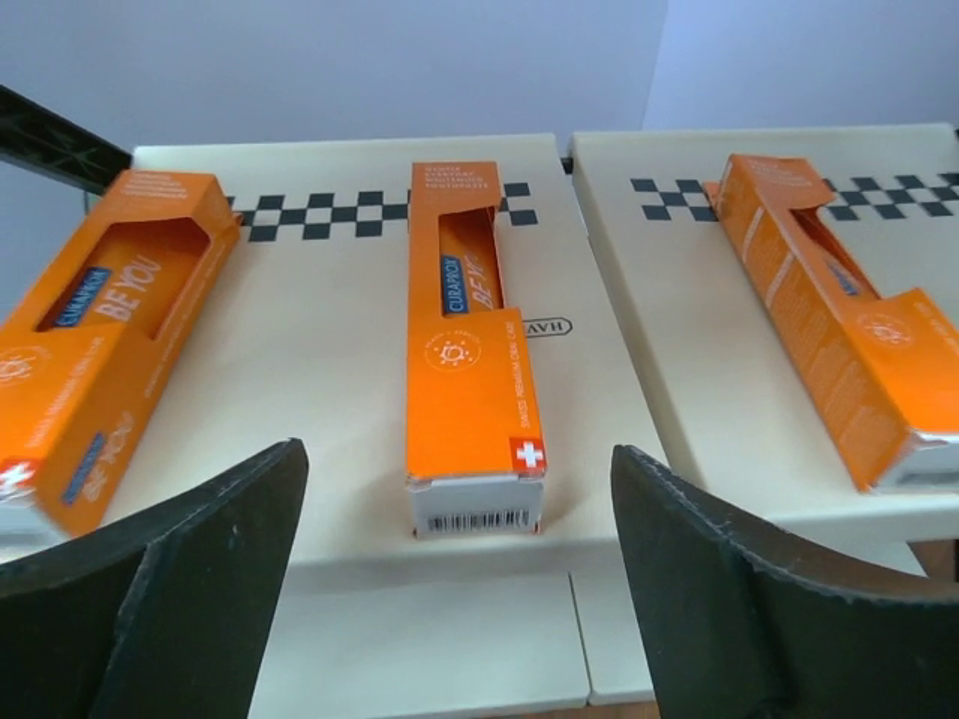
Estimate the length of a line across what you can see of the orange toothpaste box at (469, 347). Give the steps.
Actual span ≈ 3.4 cm
Opposite edges: (408, 350), (526, 345)
Span in pixels = √((526 - 408)² + (350 - 345)²) = 118 px
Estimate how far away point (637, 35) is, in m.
0.561
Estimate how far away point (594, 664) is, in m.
0.334
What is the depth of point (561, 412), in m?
0.197
